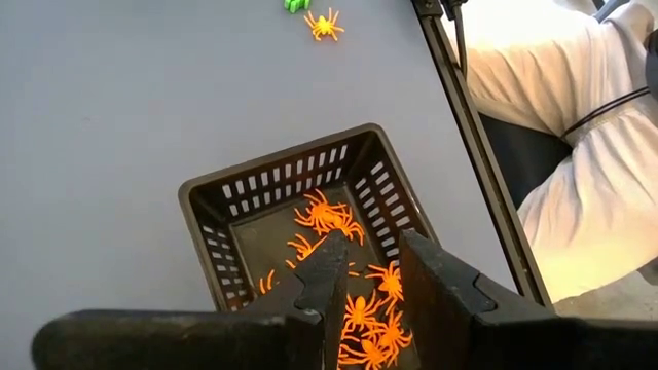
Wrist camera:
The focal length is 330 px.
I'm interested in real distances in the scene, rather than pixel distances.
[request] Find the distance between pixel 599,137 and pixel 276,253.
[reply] Around 65.7 cm.
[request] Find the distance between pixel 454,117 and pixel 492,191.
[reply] Around 6.6 cm.
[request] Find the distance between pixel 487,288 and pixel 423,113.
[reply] Around 21.4 cm.
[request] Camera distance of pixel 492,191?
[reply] Around 24.9 cm.
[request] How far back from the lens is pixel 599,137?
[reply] Around 58.9 cm.
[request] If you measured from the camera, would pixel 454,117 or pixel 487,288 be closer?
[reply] Pixel 487,288.
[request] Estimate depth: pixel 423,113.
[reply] Around 26.0 cm.
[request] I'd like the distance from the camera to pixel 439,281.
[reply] Around 6.9 cm.
